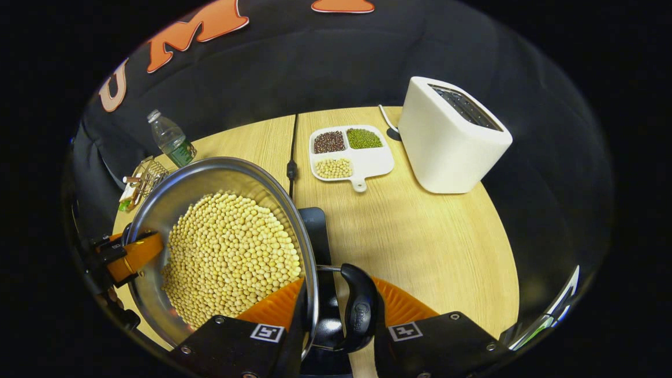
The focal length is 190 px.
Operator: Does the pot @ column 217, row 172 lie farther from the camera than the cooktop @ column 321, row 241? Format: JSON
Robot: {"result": false}
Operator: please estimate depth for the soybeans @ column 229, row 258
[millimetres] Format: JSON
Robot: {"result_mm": 163}
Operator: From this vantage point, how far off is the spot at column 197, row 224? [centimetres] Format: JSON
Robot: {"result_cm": 18.3}
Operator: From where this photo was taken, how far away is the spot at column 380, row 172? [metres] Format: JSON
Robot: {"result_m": 0.277}
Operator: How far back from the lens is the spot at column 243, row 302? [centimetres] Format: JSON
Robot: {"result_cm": 13.8}
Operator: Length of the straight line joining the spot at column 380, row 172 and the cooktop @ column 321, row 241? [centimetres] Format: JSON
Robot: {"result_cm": 14.5}
